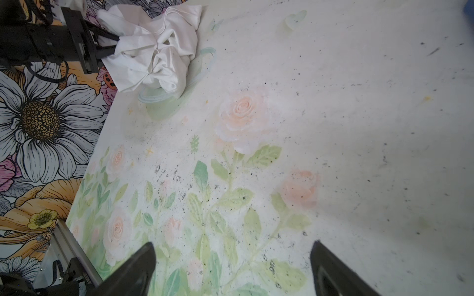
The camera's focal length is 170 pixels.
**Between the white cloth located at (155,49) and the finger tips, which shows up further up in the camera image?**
the white cloth located at (155,49)

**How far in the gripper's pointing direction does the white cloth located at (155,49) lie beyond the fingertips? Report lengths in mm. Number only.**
354

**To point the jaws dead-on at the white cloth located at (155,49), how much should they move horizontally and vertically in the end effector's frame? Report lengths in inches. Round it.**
left by 6; up by 5

